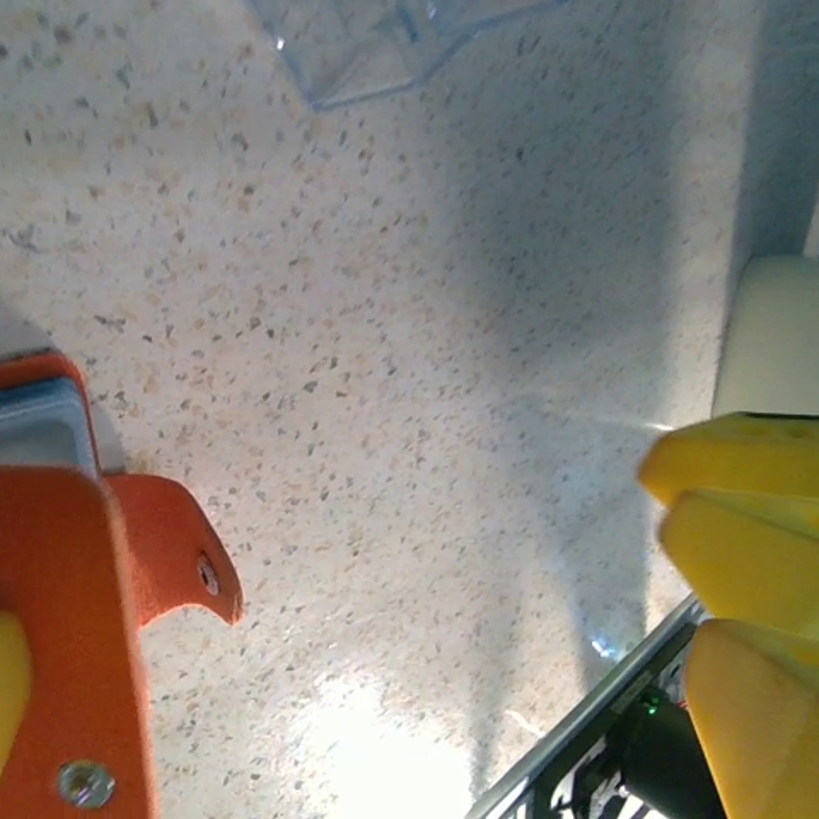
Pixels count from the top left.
In the plane normal to the approach direction, the tool must move to align with the metal rivet at <86, 784> by 4.0 cm to the left and 2.1 cm down.
